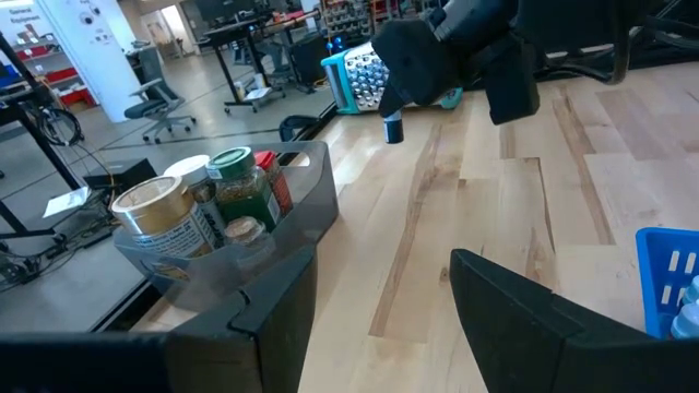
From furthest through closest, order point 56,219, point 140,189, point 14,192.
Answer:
1. point 14,192
2. point 56,219
3. point 140,189

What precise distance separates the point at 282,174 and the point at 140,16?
5581 mm

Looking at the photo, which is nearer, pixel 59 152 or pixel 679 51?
pixel 679 51

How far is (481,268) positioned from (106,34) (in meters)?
5.916

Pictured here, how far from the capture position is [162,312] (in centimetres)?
33.8

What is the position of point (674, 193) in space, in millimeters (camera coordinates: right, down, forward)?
(285, -6, 310)

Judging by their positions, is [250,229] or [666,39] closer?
[250,229]

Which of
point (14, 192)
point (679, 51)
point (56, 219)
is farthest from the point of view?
point (14, 192)

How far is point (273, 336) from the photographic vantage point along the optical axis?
0.067 metres

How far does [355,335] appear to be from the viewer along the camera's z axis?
26.6 cm

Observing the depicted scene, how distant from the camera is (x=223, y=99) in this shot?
500.3 cm

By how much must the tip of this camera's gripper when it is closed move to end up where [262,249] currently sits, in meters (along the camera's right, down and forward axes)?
(-0.086, 0.022, 0.187)

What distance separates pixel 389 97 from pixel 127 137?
17.613 ft

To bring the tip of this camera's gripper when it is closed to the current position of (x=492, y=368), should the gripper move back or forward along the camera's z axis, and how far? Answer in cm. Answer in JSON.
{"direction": "back", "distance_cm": 2.8}

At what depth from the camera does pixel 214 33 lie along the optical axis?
11.652 ft

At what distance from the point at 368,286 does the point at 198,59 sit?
593.3cm

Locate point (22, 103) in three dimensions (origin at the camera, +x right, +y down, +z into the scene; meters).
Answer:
(-2.177, -0.640, 2.310)

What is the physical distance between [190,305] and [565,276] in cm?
31.6

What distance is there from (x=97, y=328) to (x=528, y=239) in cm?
39.4

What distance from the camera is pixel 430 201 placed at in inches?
15.40

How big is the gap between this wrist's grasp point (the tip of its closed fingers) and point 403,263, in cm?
21.6

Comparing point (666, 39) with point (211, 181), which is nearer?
point (211, 181)

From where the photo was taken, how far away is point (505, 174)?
15.75 inches

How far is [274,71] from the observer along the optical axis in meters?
4.686

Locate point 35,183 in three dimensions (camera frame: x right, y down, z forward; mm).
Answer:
(-3243, -166, 3578)

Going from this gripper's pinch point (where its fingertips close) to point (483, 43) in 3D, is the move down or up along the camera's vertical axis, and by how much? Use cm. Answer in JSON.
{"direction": "up", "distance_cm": 13.8}

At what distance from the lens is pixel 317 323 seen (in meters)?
0.284
